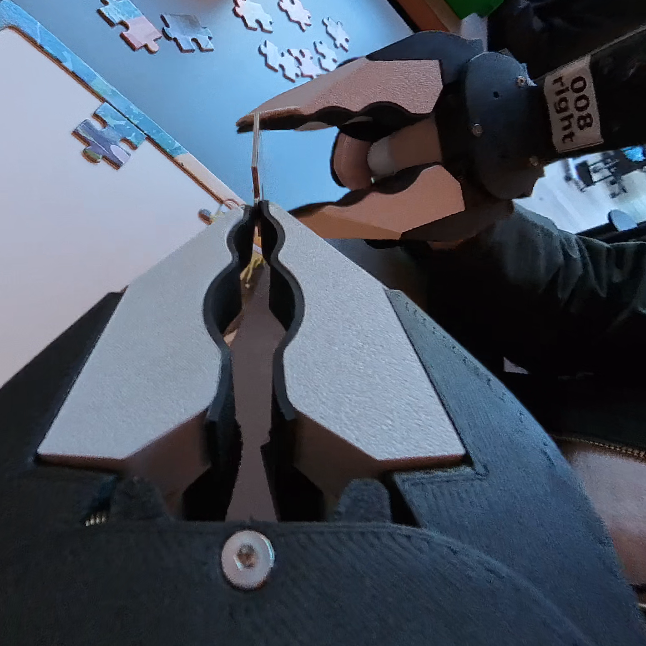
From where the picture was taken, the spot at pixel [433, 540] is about 5.9 cm away.
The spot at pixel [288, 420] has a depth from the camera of 7.5 cm.
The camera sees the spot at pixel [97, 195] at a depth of 22.0 cm.
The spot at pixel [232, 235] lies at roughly 11.0 cm from the camera.
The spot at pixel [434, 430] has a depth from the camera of 7.4 cm.
